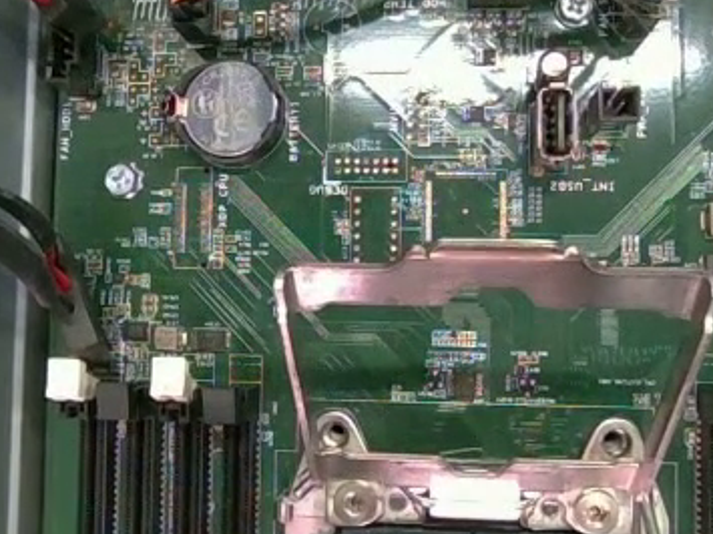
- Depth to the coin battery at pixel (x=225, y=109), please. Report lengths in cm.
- Approx. 16.2 centimetres.
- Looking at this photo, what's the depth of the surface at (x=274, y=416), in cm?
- Approx. 16.4 centimetres.
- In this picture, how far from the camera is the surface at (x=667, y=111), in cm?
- Approx. 15.9 centimetres.
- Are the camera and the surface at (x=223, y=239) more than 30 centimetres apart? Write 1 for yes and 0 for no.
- 0
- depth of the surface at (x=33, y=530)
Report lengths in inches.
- Approx. 6.5 inches.
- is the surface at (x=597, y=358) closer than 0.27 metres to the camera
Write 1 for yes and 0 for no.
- 1
